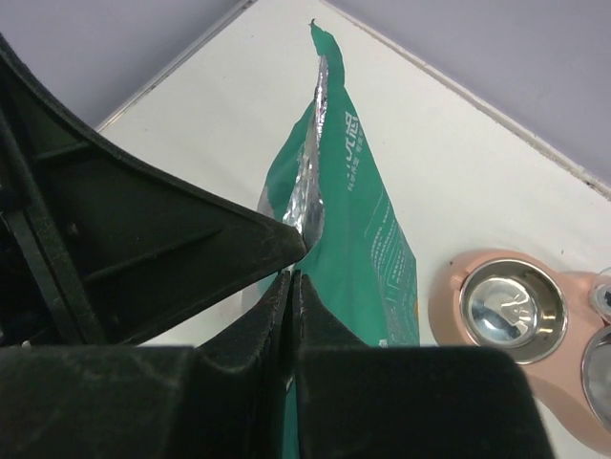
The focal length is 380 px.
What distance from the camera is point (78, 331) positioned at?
10.3 cm

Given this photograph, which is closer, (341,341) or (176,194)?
(341,341)

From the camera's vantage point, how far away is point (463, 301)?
43.5 centimetres

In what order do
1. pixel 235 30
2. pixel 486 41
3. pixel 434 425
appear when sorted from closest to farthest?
pixel 434 425
pixel 486 41
pixel 235 30

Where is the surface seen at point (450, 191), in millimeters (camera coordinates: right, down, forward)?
(199, -56, 524)

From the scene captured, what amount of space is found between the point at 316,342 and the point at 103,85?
64.6 cm

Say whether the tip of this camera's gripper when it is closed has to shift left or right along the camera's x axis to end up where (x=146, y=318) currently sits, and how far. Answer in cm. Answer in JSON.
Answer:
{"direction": "left", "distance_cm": 4.7}

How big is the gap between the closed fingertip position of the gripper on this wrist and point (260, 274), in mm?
14

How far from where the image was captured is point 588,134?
1.606 ft

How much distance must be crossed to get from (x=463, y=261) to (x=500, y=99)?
0.855 feet

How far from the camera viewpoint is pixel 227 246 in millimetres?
138

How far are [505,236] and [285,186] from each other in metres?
0.389

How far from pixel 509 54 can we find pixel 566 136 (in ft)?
0.461

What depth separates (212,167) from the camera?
54.1cm

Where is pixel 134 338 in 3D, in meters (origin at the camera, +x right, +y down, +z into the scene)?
(-0.054, 0.033, 0.116)

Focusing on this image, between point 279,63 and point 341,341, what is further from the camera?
point 279,63

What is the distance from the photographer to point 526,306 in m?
0.450

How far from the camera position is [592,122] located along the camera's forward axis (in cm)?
47.5

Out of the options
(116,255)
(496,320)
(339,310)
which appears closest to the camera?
(116,255)

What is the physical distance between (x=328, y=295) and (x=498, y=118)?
51.9 centimetres

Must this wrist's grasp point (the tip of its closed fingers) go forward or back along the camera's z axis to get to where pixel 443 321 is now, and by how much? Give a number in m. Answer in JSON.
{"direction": "forward", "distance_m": 0.300}

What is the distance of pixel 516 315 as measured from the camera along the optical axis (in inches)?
17.78

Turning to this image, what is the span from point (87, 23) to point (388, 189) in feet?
1.535

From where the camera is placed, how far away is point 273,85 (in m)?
0.579

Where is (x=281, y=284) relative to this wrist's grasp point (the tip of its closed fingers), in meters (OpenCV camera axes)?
(-0.003, -0.002, -0.021)

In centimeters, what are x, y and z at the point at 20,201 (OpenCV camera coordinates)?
(-7.6, -0.8, 9.8)
